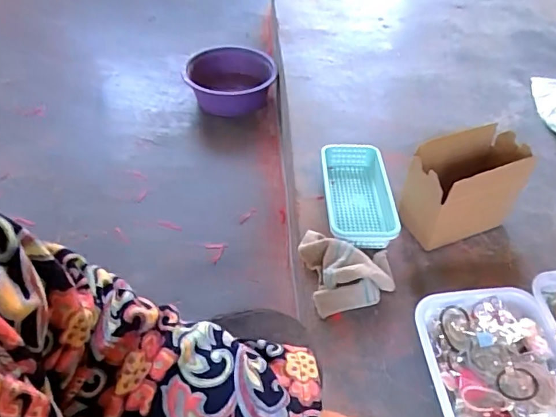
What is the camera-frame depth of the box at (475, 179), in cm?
84.7
